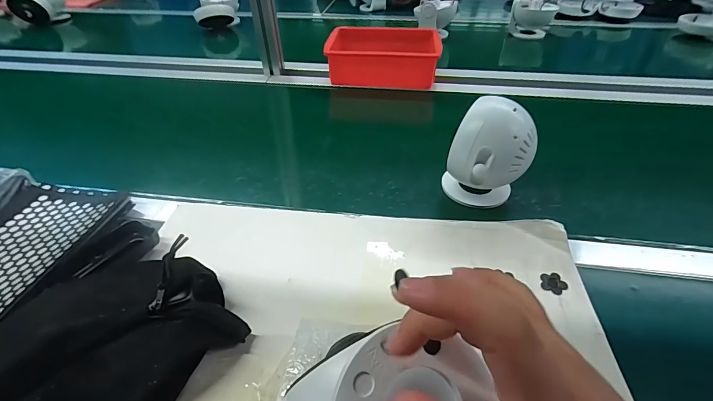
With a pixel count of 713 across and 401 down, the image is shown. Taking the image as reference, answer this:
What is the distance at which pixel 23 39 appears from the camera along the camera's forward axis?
130.7 centimetres

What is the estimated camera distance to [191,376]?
312mm

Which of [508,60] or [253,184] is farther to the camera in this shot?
[508,60]

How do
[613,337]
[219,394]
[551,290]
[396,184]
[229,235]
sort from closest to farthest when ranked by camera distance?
[219,394], [613,337], [551,290], [229,235], [396,184]

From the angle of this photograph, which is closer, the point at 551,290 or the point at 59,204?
the point at 551,290

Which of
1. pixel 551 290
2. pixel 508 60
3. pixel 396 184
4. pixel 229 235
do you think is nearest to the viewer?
pixel 551 290

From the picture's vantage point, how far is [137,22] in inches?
55.77

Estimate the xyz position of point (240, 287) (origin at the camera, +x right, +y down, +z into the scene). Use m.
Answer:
(-0.122, 0.092, 0.373)

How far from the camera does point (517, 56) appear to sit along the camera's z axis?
1.053 metres

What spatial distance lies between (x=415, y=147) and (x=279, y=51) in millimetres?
390

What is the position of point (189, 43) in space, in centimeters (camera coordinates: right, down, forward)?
(-75.8, -71.3, 160.7)

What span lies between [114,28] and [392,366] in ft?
5.531

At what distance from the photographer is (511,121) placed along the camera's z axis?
16.09 inches

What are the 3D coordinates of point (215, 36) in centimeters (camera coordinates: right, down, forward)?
(-43.3, -50.3, 108.5)

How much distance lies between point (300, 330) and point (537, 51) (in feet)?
3.524

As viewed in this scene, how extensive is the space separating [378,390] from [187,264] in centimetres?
24.5

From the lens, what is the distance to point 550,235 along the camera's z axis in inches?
16.40

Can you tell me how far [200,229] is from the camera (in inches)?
16.41

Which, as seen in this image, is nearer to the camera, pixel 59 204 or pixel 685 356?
pixel 685 356

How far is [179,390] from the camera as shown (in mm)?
299

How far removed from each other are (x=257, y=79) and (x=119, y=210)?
447mm

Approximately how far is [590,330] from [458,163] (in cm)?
21.8

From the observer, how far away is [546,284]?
1.239 feet
